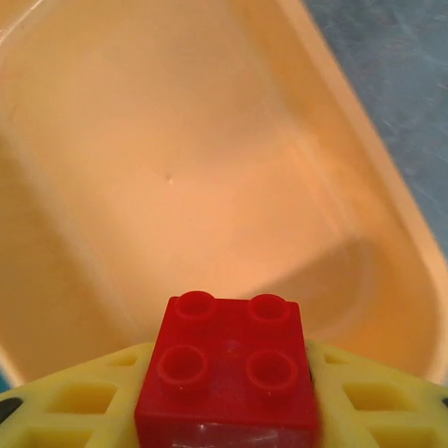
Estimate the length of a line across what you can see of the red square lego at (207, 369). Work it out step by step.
Physical size ≈ 3.1 cm
Edge pixels: (147, 369), (310, 369)
Size in the image = 310 - 147 = 163 px
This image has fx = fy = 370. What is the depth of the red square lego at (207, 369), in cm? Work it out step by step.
Distance from the camera = focal length · physical size / size in the image = 370 · 3.1 / 163 = 7.0 cm
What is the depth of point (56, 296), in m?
0.180
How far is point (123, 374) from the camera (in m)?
0.072
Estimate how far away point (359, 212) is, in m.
0.163
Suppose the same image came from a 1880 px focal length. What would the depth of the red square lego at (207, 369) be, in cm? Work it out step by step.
Distance from the camera = focal length · physical size / size in the image = 1880 · 3.1 / 163 = 35.8 cm
